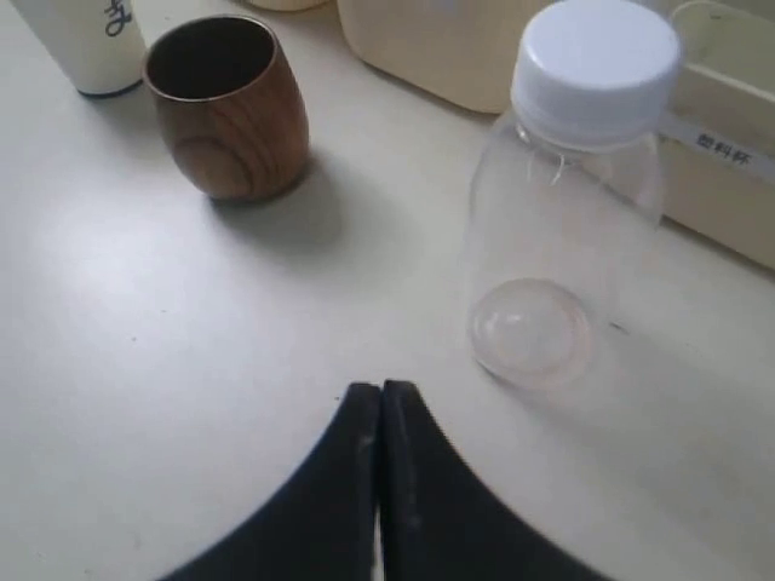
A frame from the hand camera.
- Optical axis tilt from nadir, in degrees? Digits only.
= 33
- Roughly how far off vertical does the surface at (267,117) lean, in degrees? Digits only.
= 7
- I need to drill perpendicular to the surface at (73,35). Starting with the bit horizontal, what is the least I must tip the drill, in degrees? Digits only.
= 9
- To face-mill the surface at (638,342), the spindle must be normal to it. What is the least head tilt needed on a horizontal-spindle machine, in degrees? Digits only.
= 90
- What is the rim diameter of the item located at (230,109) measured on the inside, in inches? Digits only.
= 2.5
